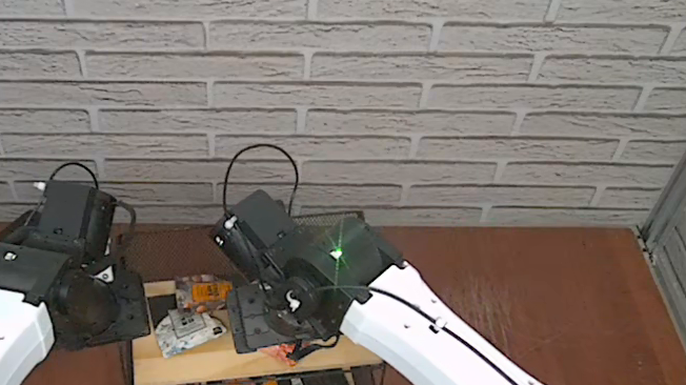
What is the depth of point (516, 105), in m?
1.093
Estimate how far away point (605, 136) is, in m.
1.135
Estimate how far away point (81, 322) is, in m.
0.690
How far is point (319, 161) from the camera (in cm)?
117.3
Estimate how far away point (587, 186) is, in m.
1.206
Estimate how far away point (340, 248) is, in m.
0.600
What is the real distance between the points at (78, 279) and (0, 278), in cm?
6.1
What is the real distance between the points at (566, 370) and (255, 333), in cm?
54.2
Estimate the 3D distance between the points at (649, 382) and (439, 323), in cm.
64.2
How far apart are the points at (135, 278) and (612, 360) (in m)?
0.707
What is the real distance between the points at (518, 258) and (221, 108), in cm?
52.2
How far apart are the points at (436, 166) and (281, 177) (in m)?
0.240
